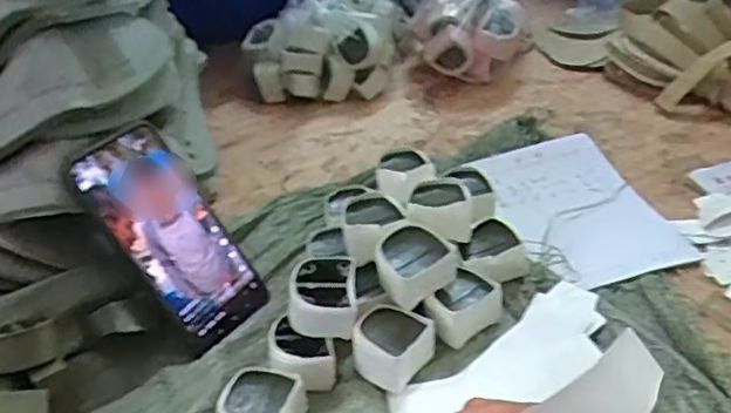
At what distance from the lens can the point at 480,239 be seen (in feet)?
1.666

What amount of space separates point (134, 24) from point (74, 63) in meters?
0.076

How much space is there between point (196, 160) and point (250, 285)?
14.4 cm

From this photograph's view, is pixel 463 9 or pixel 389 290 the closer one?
pixel 389 290

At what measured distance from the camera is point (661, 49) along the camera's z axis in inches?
28.26

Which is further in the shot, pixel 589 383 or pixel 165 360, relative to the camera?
pixel 165 360

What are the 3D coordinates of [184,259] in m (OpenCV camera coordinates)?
(-0.128, 0.038, 0.478)

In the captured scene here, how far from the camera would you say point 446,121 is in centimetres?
73.4

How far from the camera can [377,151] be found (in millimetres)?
685

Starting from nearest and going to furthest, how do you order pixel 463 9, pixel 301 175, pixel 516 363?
pixel 516 363 → pixel 301 175 → pixel 463 9

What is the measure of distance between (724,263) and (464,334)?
21.3 centimetres

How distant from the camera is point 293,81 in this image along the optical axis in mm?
768

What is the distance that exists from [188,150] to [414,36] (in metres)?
0.345

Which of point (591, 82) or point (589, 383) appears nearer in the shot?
point (589, 383)

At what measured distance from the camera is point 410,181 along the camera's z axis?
54.9cm

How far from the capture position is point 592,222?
1.836 ft

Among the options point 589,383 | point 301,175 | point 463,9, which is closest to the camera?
point 589,383

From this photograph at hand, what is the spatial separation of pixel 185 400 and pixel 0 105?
23.2cm

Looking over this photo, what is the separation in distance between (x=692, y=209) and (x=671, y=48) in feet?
0.748

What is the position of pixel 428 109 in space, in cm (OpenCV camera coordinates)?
(7.0, -10.8, 75.0)

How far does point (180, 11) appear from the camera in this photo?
3.184 feet

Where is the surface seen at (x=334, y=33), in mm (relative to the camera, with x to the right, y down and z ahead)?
(-35, -193, 750)

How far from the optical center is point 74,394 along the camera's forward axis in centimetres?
45.8
